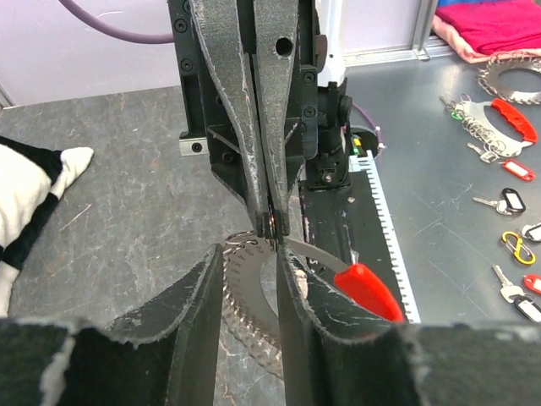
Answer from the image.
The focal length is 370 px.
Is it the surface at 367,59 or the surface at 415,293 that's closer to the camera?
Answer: surface at 415,293
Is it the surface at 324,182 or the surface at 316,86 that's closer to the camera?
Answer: surface at 316,86
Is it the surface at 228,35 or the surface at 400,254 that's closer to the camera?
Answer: surface at 228,35
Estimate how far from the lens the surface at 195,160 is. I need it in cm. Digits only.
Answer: 68.2
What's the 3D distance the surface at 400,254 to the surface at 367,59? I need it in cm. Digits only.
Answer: 49.9
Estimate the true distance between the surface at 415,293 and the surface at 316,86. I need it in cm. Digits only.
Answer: 37.6
